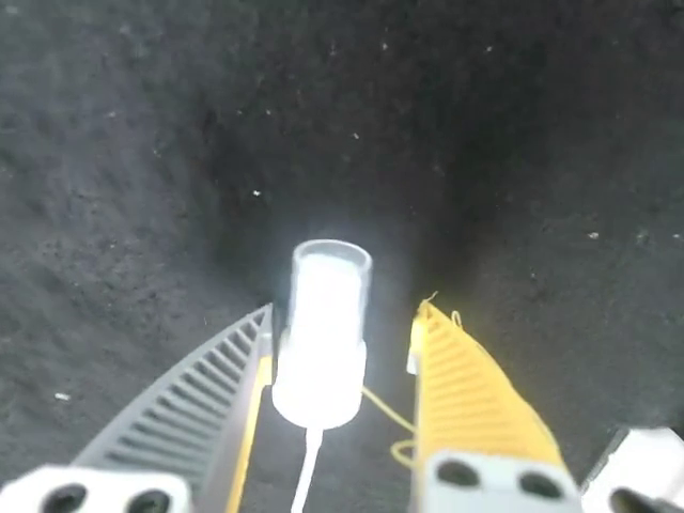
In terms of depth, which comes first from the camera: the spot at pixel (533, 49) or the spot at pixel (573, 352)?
The spot at pixel (533, 49)

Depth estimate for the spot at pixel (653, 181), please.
0.129 m

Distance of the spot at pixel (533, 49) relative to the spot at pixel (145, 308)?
0.113 m

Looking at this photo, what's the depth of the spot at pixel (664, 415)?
0.174 m

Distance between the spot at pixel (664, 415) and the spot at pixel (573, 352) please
0.054 m

